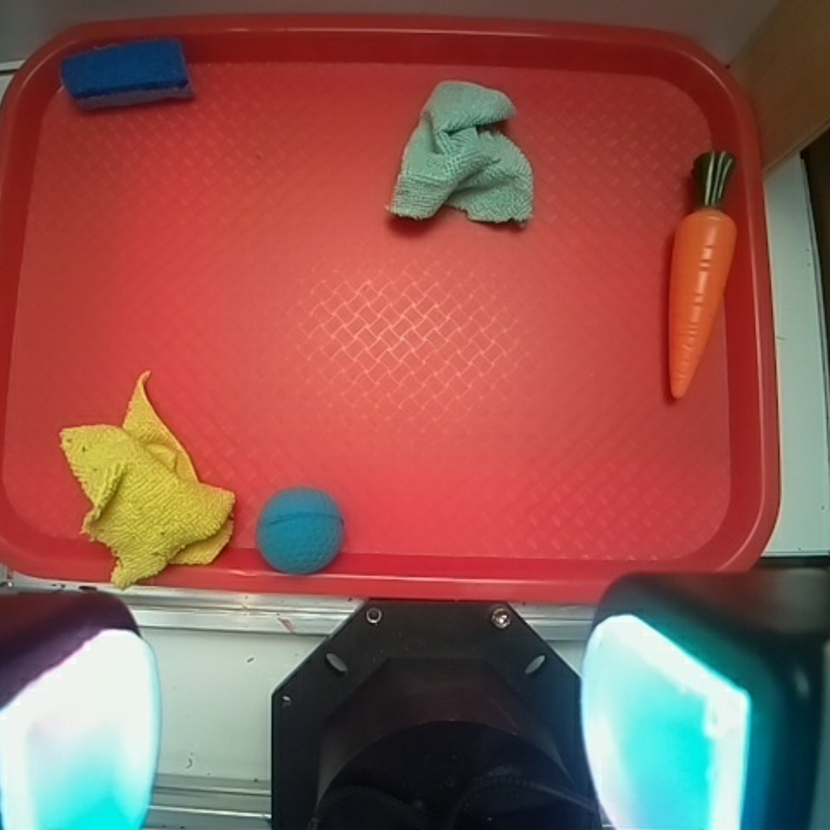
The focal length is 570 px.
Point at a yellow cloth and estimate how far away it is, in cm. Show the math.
Position in the image: (142, 493)
Edges: (94, 425), (190, 565)
Size in the image = sqrt((190 - 94)**2 + (565 - 425)**2) = 170 px
Real size ~ 7.9 cm
Distance = focal length * real size / size in the image = 570 * 7.9 / 170 = 26.5 cm
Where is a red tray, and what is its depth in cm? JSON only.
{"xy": [365, 370], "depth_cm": 29.2}
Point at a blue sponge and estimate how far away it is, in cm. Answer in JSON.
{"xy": [125, 73], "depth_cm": 29.9}
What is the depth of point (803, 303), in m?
0.288
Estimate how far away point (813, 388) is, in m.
0.284
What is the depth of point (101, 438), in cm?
24.1
